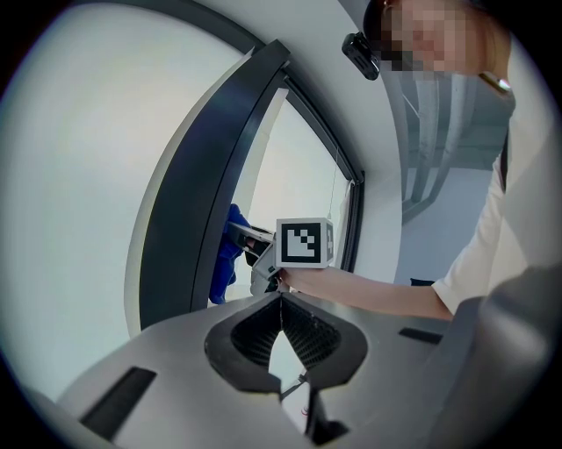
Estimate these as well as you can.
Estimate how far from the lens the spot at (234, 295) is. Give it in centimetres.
33.5 cm
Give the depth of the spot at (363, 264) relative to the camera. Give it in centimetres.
74.5 cm
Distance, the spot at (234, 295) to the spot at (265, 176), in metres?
0.361 m
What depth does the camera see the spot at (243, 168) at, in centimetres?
33.3 cm
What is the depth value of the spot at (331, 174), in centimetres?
69.7 cm
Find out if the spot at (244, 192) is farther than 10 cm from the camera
yes
